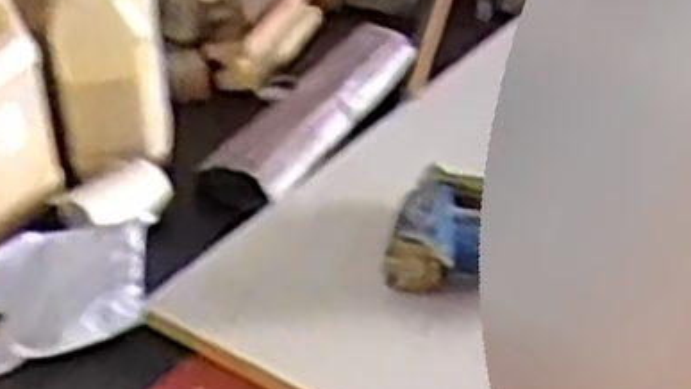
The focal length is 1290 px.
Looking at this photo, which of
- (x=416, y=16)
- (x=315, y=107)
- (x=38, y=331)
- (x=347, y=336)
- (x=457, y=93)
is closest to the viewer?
(x=38, y=331)

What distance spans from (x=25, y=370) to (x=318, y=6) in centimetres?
70.3

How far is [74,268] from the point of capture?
3.425 feet

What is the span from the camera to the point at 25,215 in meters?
1.182

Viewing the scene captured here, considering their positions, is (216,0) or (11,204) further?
(216,0)

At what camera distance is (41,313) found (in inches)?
40.47

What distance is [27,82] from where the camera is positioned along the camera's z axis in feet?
3.806

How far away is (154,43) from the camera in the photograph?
4.086 feet

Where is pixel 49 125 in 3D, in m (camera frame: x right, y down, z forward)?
(-0.276, -0.064, 1.190)

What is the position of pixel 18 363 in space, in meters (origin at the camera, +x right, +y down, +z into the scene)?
(-0.260, 0.135, 1.019)

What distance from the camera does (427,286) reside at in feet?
3.533

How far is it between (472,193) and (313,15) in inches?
18.63

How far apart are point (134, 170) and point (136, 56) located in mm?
107

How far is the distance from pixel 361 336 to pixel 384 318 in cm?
2.7

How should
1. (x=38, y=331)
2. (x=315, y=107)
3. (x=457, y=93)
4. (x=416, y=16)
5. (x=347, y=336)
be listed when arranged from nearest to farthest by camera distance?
(x=38, y=331) < (x=347, y=336) < (x=315, y=107) < (x=457, y=93) < (x=416, y=16)

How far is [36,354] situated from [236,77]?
0.507 m

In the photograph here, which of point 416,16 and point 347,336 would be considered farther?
point 416,16

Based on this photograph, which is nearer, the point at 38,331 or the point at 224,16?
the point at 38,331

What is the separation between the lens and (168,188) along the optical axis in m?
1.177

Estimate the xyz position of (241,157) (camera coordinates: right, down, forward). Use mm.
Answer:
(-99, -35, 1225)

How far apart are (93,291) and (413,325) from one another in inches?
11.25

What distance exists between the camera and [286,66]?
1.539 meters

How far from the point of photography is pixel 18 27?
1138 millimetres
